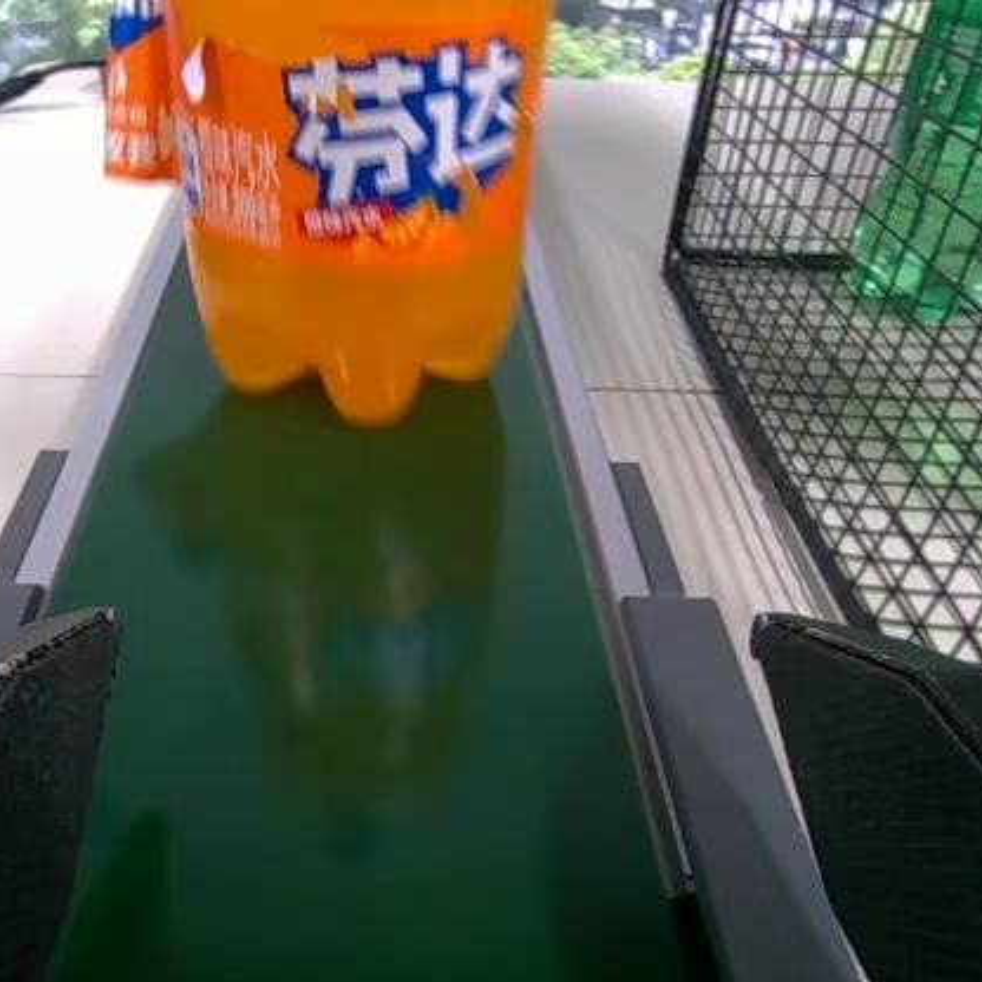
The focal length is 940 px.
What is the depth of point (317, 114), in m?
0.144
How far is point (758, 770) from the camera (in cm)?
11.6
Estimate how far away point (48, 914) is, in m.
0.079
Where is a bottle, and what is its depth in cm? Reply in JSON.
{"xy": [352, 131], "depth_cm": 14.5}
